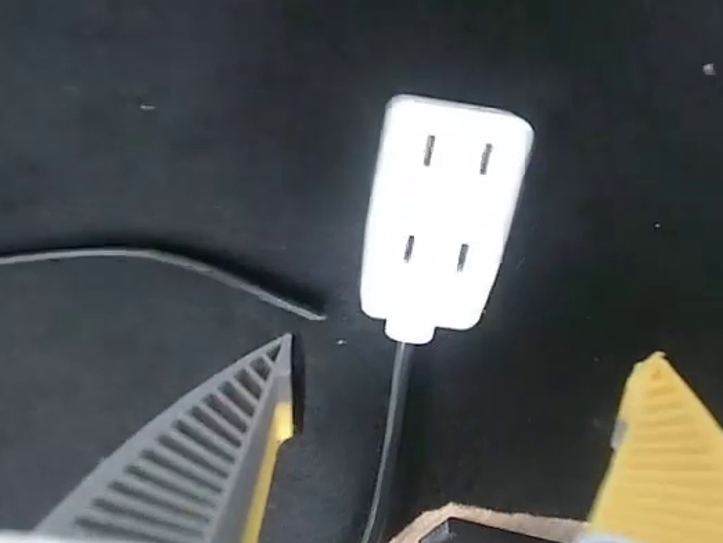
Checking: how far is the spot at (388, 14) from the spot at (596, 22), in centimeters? 4.6
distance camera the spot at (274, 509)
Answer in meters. 0.184
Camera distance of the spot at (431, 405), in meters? 0.173
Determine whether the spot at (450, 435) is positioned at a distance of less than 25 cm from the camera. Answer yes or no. yes
